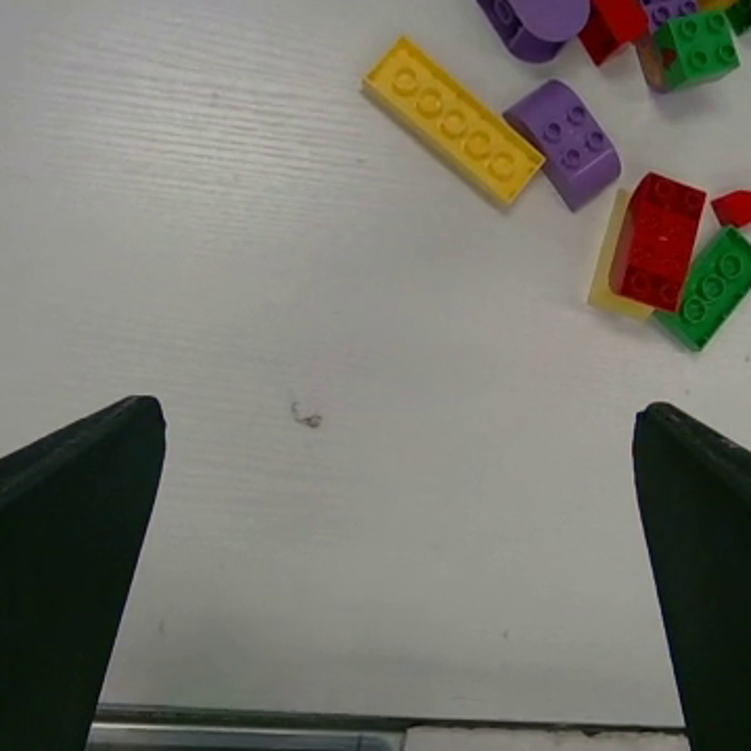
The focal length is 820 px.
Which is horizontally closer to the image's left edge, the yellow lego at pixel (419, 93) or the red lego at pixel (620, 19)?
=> The yellow lego.
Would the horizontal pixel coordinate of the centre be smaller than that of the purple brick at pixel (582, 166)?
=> Yes.
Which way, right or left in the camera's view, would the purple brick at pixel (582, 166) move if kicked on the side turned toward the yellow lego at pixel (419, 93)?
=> Right.
